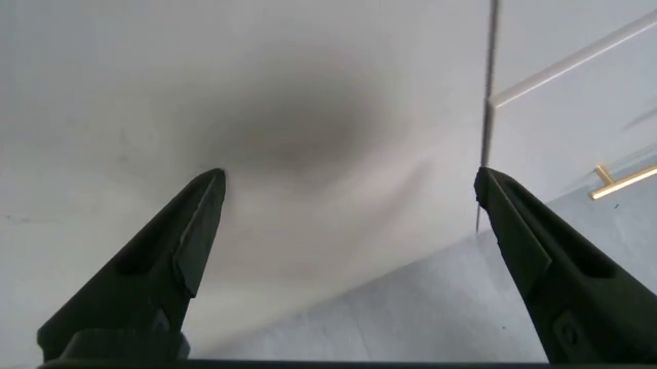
How far is the point at (491, 306) from where the picture was taken? Report lengths in cm. 54.3 cm
How much distance separates the camera from the point at (510, 346)? Report lengths in cm. 51.9 cm
Estimate how far the point at (510, 346) lies from the point at (491, 306) in the physical scene. Report lengths in cm. 6.2 cm
